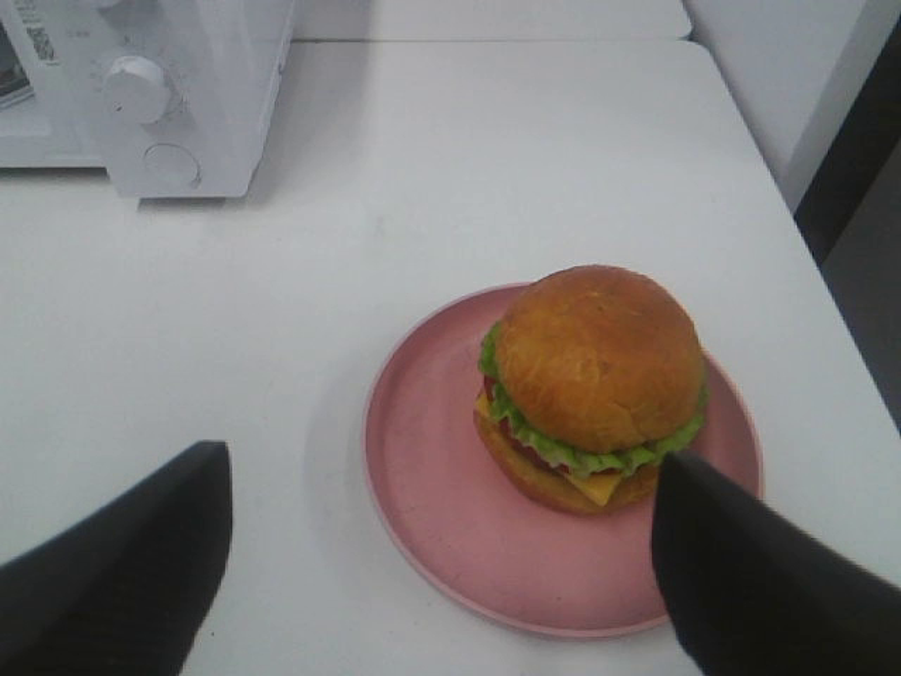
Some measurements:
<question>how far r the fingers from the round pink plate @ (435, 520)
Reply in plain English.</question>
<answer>Straight-line range from the fingertips to the round pink plate @ (435, 520): 247 millimeters.</answer>
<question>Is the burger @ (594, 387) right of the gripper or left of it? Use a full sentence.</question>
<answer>To center on the burger @ (594, 387), the arm must translate right.</answer>
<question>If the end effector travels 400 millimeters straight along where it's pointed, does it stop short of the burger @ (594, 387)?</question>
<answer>No</answer>
